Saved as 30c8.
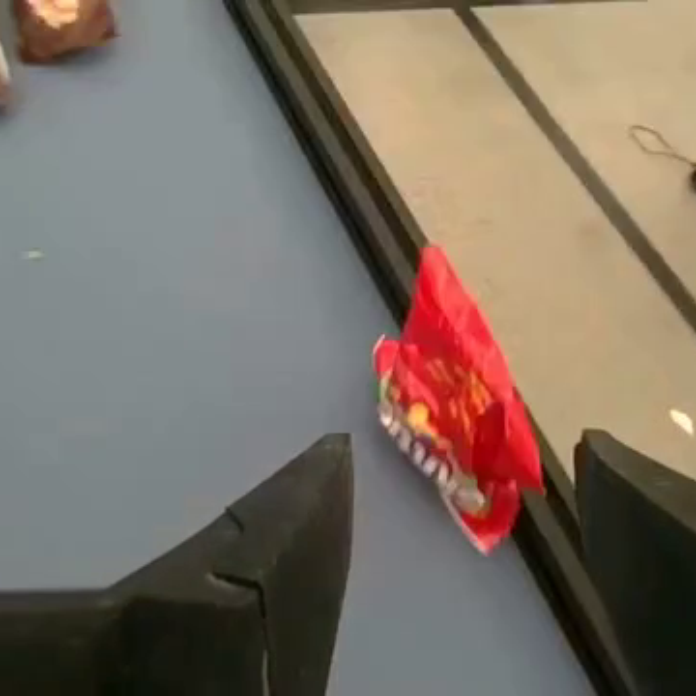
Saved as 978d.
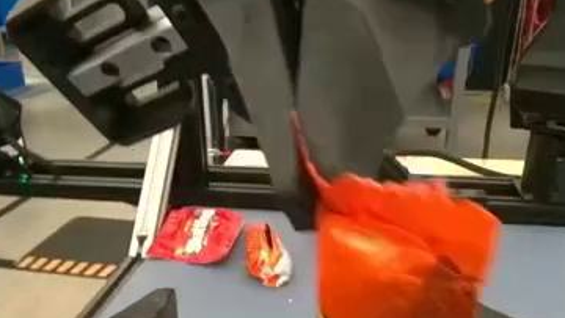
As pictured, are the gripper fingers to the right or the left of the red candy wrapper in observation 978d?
Right
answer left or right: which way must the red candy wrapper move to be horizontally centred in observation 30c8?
Left
